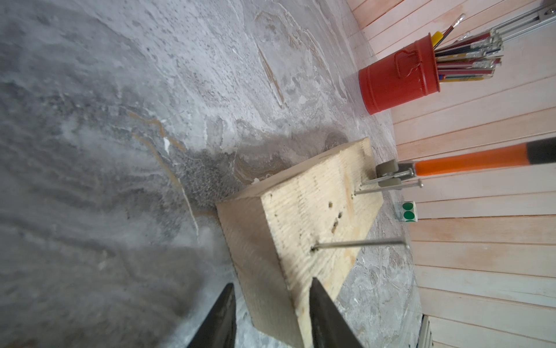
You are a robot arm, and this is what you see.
Prompt: Does the block seen at column 302, row 208 lie on the left-hand or right-hand side of the gripper?
Response: Right.

Prompt: How far in front of the end effector tip, along its axis, is the block seen at column 302, row 208? Round it.
Response: 1in.

Prompt: Please report the up or down distance, in the wrist camera image, between the gripper's pointing line and the block seen at column 302, row 208. Round it.
Response: 1in up.

